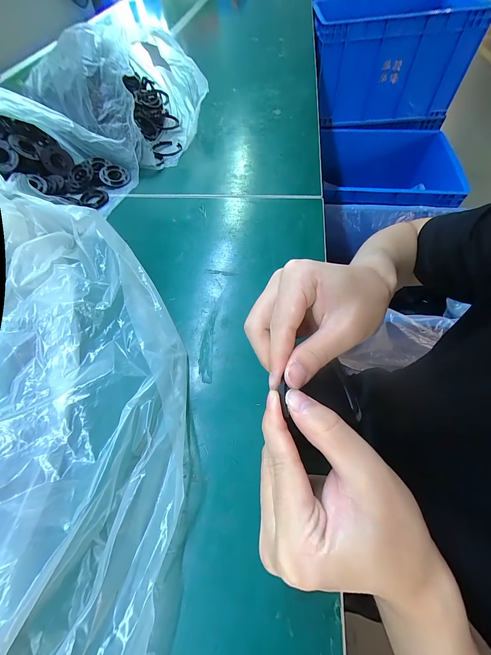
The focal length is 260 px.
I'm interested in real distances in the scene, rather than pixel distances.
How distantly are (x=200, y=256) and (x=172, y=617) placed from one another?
0.309m

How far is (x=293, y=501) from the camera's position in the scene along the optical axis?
12.4 centimetres

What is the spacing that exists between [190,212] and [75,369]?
250 millimetres

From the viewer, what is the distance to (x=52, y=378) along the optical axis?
8.97 inches

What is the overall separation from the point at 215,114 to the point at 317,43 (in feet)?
2.317

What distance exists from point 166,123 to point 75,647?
66.1cm

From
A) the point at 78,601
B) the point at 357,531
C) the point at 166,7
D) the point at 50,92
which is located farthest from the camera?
the point at 166,7

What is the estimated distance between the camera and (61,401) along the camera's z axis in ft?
0.670

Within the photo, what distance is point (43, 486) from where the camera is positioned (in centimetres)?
17.5

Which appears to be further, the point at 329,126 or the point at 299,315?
the point at 329,126

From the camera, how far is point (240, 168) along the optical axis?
41.8cm

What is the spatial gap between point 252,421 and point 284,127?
1.706 feet

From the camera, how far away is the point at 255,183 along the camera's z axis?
39.0cm

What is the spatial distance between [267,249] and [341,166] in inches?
40.08

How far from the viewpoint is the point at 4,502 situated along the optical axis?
0.166m

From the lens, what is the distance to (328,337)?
16.5cm

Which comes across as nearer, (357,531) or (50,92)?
(357,531)

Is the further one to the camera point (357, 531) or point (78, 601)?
point (78, 601)

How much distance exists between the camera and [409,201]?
81.7 centimetres

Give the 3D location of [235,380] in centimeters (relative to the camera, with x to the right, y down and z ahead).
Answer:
(-0.9, 4.7, 23.3)

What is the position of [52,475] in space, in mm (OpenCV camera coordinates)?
(-133, 102, 180)

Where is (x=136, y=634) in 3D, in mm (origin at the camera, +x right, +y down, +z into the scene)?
(-62, 175, 149)

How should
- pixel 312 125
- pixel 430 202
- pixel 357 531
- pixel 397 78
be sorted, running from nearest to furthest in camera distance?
pixel 357 531 < pixel 312 125 < pixel 430 202 < pixel 397 78
